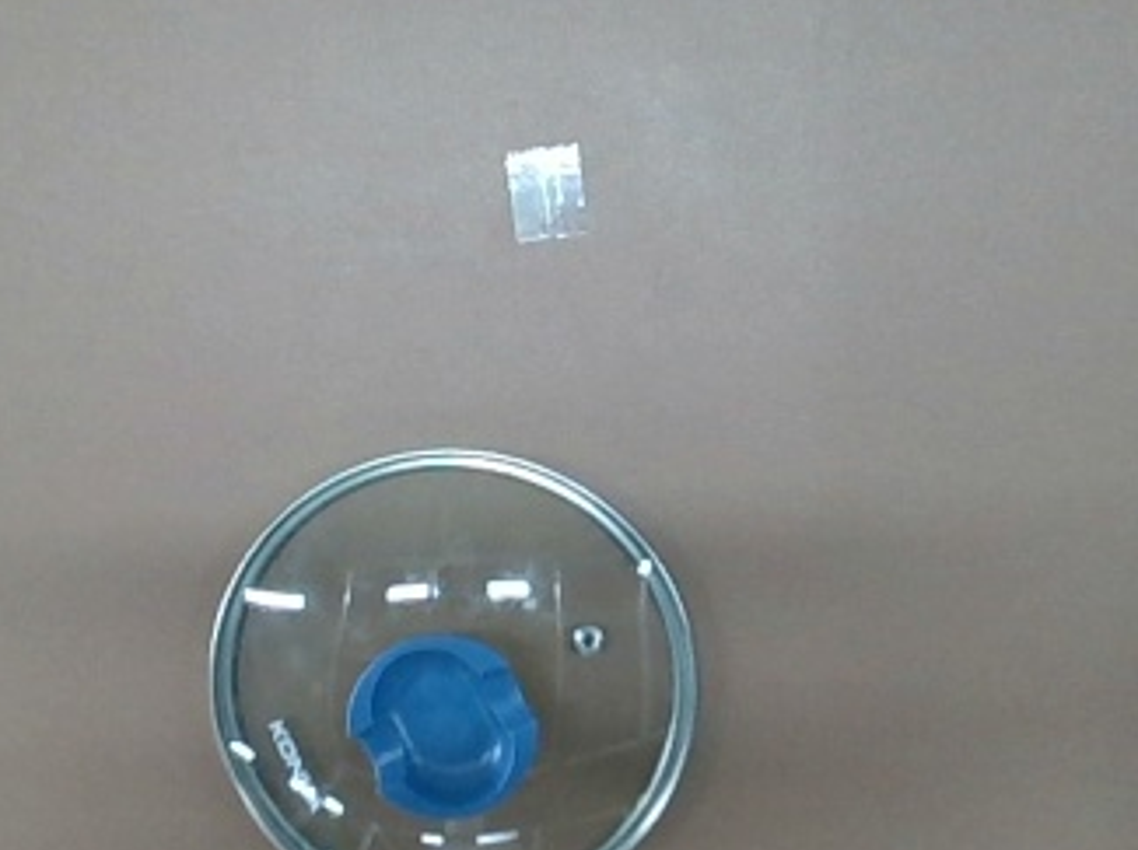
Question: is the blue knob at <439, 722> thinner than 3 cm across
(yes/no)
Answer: no

